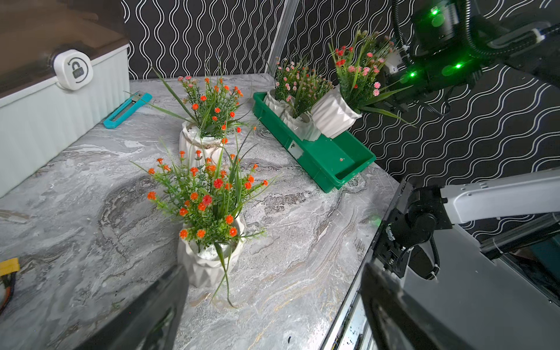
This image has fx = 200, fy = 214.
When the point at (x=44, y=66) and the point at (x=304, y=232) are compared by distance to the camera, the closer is the point at (x=44, y=66).
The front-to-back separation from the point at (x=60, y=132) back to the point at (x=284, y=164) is 218 mm.
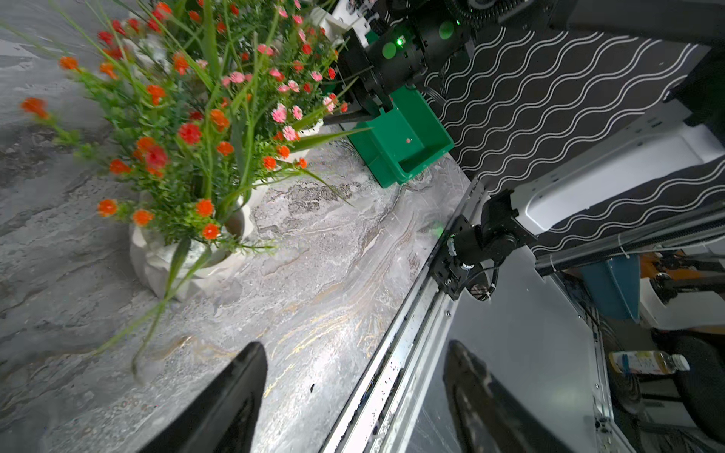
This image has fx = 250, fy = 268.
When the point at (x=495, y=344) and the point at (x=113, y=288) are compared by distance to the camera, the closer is the point at (x=113, y=288).
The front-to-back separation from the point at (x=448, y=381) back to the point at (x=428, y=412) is 235 mm.
